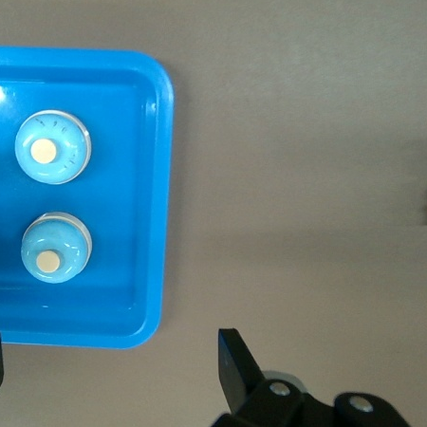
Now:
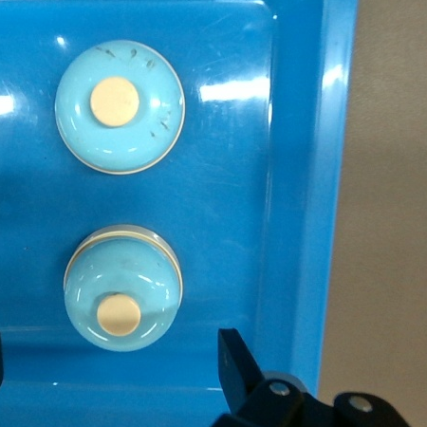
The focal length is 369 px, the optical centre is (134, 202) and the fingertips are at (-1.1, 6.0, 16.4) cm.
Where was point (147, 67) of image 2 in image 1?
[62, 131]
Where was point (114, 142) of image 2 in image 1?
[45, 170]
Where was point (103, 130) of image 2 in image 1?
[39, 164]
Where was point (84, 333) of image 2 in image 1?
[32, 272]
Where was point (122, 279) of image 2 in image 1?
[50, 242]
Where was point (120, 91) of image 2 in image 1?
[46, 146]
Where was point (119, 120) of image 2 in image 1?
[46, 161]
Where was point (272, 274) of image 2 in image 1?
[139, 241]
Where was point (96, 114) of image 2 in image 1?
[34, 157]
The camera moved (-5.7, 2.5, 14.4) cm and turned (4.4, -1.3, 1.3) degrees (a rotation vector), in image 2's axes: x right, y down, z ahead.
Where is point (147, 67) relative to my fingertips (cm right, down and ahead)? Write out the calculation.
Same point in image 1: (62, 131)
Lens distortion: small
Without the rotation = (62, 131) rotated by (-4.4, 1.3, -1.3) degrees = (70, 162)
Disparity in y = 162 - 67 = 95 px
Pixels from centre = 162 - 202 = -40 px
Depth = (focal length · move down - pixels from centre · move ahead) / disparity = (369 · 2.5 - (-40) · 14.4) / 95 = (922.5 - (-576)) / 95 = 1498.5 / 95 = 15.8 cm
Right of the camera = (x - centre x) · depth / focal length = (147 - 134) · 15.8 / 369 = 0.6 cm
Down from the camera = (y - centre y) · depth / focal length = (67 - 202) · 15.8 / 369 = -5.8 cm
Offset = (right, down, depth) - fingertips = (0.6, -5.8, 15.8) - (-1.1, 6.0, 16.4) = (1.7, -11.8, -0.6) cm
Between the fingers? no
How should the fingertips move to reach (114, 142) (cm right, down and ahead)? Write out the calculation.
Same point in image 1: (45, 170)
Lens distortion: small
Without the rotation = (45, 170) rotated by (-4.4, 1.3, -1.3) degrees = (54, 200)
Disparity in x = 54 - 114 = -60 px
Pixels from centre = 54 - 134 = -80 px
Depth = (focal length · move right - pixels from centre · move ahead) / disparity = (369 · (-5.7) - (-80) · 14.4) / (-60) = (-2103.3 - (-1152)) / (-60) = -951.3 / (-60) = 15.9 cm
Right of the camera = (x - centre x) · depth / focal length = (114 - 134) · 15.9 / 369 = -0.9 cm
Down from the camera = (y - centre y) · depth / focal length = (142 - 202) · 15.9 / 369 = -2.6 cm
Offset = (right, down, depth) - fingertips = (-0.9, -2.6, 15.9) - (-1.1, 6.0, 16.4) = (0.2, -8.6, -0.5) cm
Between the fingers? no
